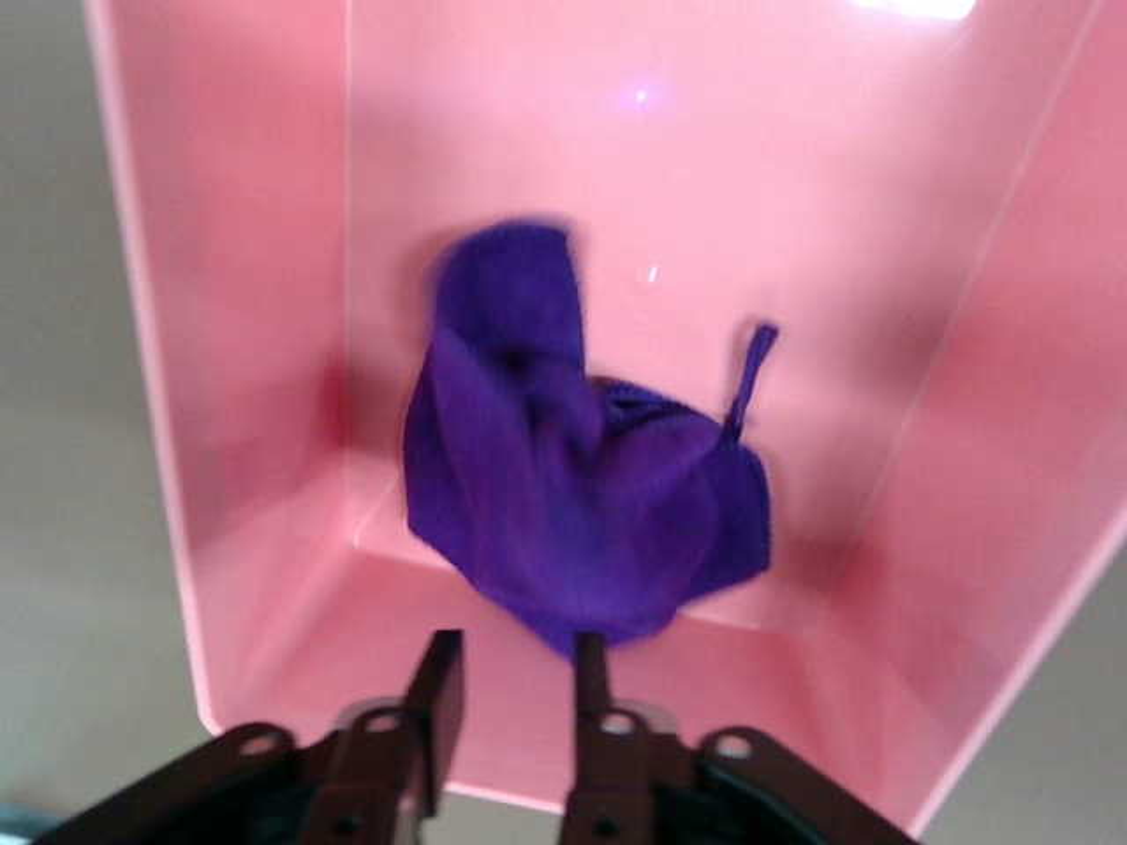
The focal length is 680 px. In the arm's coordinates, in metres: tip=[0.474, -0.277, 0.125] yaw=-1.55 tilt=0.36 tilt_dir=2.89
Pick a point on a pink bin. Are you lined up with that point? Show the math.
Pink bin: at (890, 180)
Spot straight below the gripper: (550, 531)
Error right in the image ≈ 0.106 m
Error up in the image ≈ 0.098 m
Image right, in the arm's axes = (cos(yaw), sin(yaw)) = (cos(-1.55), sin(-1.55)) = (0.021, -1.000)
Image up, in the arm's axes = (-sin(yaw), cos(yaw)) = (1.000, 0.021)
Move = error right × image right + error up × image up = 0.106 × (0.021, -1.000) + 0.098 × (1.000, 0.021) = (0.100, -0.104) m
Goal = tip + move = (0.474, -0.277) + (0.100, -0.104) = (0.574, -0.381) m
Distance to move = √(0.100² + (-0.104)²) = 0.144 m
Lined up (within 0.02 m)? 0.144 ≥ 0.02, so no
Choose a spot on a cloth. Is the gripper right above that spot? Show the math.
Cloth: at (596, 506)
Spot straight below the gripper: (550, 531)
Error right in the image ≈ 0.014 m
Error up in the image ≈ 0.006 m
Image right, in the arm's axes = (cos(yaw), sin(yaw)) = (cos(-1.55), sin(-1.55)) = (0.021, -1.000)
Image up, in the arm's axes = (-sin(yaw), cos(yaw)) = (1.000, 0.021)
Move = error right × image right + error up × image up = 0.014 × (0.021, -1.000) + 0.006 × (1.000, 0.021) = (0.006, -0.014) m
Goal = tip + move = (0.474, -0.277) + (0.006, -0.014) = (0.480, -0.291) m
Distance to move = √(0.006² + (-0.014)²) = 0.015 m
Lined up (within 0.02 m)? 0.015 < 0.02, so yes
